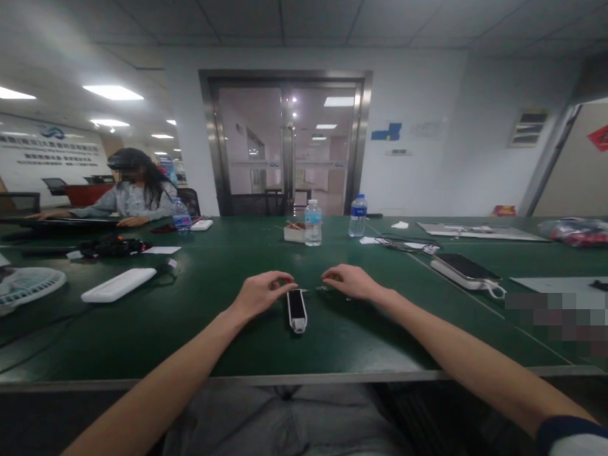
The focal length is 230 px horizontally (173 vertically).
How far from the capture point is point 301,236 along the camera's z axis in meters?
0.871

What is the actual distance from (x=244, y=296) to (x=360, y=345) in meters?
0.207

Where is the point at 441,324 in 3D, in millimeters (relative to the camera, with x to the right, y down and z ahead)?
(188, 175, 318)

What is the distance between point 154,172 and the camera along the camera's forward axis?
1.474 m

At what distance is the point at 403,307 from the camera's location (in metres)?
0.358

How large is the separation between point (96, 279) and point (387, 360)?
2.430ft

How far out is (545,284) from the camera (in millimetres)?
561

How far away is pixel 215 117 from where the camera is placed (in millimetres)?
2915

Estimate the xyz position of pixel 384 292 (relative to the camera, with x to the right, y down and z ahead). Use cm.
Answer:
(13.9, 14.8, 40.0)

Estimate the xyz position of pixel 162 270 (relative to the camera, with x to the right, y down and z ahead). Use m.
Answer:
(-0.381, 0.152, 0.616)

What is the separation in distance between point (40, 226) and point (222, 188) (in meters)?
2.348

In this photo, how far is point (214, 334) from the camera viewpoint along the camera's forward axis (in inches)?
12.12

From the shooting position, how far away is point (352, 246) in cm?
95.3

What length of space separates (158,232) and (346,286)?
3.565 feet

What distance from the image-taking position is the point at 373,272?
789 millimetres

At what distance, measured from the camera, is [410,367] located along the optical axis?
1.052 ft

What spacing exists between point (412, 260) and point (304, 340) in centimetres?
50.4

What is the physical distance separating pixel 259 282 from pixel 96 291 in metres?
0.362
